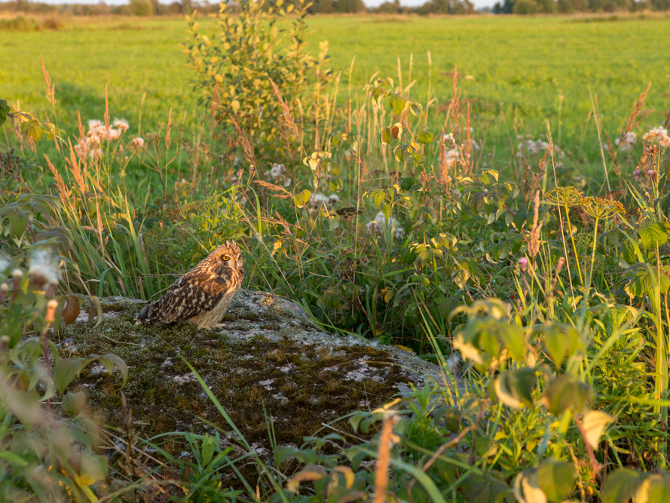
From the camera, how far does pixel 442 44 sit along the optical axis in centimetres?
2840

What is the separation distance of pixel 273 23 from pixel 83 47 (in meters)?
25.4

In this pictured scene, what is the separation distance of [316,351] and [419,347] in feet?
2.63

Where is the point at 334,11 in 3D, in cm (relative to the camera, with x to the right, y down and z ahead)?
(-8, -3130, 7402)

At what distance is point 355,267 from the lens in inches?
120

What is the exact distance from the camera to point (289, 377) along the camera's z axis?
2.19 meters

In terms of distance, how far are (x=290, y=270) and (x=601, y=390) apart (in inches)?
85.5

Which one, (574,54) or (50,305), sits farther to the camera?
(574,54)

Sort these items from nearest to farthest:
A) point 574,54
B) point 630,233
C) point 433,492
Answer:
point 433,492, point 630,233, point 574,54

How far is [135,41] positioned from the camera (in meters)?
29.8

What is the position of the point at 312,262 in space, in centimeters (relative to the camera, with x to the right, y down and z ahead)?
(-14, 7, 356)

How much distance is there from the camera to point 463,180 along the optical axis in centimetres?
262

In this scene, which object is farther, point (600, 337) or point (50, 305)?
point (600, 337)

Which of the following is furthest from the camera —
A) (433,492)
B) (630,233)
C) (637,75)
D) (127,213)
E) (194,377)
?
(637,75)

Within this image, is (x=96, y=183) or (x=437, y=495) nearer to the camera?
(x=437, y=495)

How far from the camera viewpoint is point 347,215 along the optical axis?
3161mm

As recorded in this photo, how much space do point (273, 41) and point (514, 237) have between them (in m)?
3.79

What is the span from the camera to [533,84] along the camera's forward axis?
1600cm

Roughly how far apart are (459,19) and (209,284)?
55.5 meters

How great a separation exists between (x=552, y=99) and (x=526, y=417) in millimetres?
13190

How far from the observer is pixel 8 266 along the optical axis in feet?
4.35

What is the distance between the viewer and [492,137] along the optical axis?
346 inches

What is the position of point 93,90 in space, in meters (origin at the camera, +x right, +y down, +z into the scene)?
(-5.58, -3.70, 13.20)
